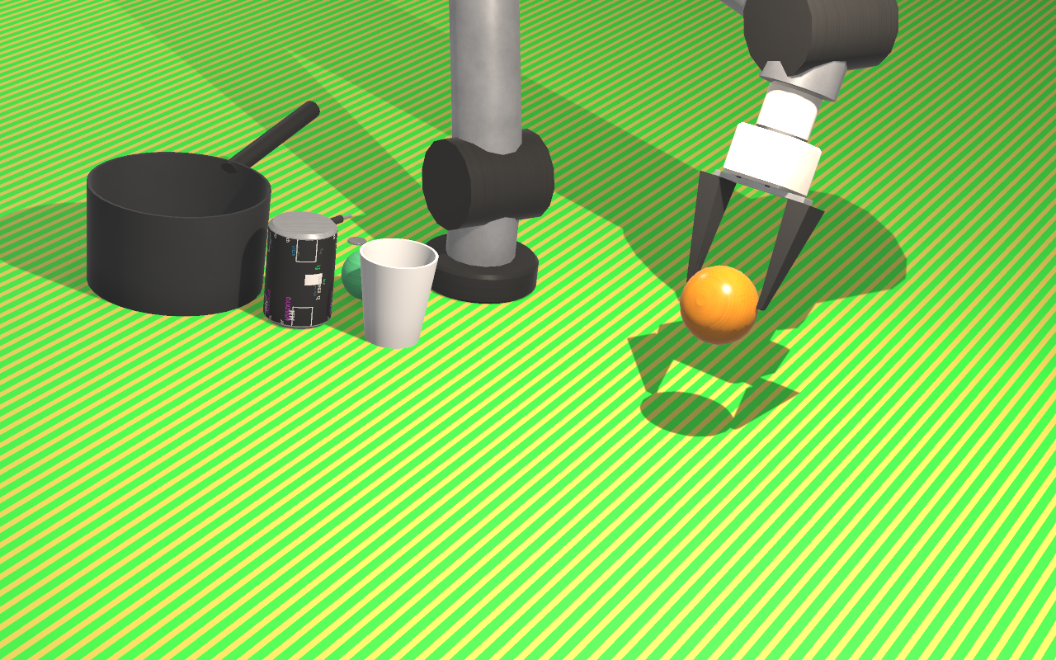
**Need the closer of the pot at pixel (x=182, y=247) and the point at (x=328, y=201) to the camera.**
pot at pixel (x=182, y=247)

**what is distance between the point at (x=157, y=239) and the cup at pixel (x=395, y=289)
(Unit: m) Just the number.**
0.26

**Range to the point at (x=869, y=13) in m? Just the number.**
2.24

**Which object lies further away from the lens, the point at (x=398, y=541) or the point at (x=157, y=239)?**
point at (x=157, y=239)

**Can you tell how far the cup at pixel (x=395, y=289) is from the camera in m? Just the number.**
2.43

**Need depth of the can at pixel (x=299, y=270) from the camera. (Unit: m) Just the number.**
2.46

